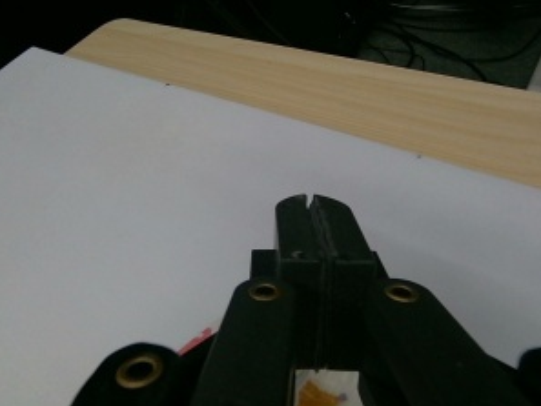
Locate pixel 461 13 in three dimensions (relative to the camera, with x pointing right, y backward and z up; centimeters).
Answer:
(67.3, -138.0, 66.8)

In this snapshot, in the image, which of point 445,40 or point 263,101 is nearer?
point 263,101

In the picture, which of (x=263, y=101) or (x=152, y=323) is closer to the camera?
(x=152, y=323)

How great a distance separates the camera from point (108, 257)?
220 millimetres

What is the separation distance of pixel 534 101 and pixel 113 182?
0.906 ft

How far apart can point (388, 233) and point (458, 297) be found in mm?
41

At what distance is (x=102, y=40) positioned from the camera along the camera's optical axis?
0.430m

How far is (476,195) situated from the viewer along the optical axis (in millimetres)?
193

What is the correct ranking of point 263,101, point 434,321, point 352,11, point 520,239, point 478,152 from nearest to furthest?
point 434,321, point 520,239, point 478,152, point 263,101, point 352,11

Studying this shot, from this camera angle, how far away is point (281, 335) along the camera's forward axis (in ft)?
0.200

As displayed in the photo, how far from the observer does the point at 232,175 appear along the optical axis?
237 mm

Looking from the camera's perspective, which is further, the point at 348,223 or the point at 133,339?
the point at 133,339

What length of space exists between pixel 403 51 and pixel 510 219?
130.8 centimetres

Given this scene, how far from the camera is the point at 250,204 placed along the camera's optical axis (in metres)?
0.221

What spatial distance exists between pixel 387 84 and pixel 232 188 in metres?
0.146

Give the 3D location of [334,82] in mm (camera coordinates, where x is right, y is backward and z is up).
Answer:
(49, -304, 93)

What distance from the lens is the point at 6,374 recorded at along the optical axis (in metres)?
0.188

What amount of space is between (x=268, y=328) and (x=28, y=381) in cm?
17.7

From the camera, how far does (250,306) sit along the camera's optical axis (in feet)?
0.223

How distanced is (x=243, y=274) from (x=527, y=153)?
17.9cm

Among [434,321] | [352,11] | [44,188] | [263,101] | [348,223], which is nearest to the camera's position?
[434,321]

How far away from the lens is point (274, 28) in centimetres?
128.6

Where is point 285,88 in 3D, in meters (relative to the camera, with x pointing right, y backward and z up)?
(0.011, -0.313, 0.091)
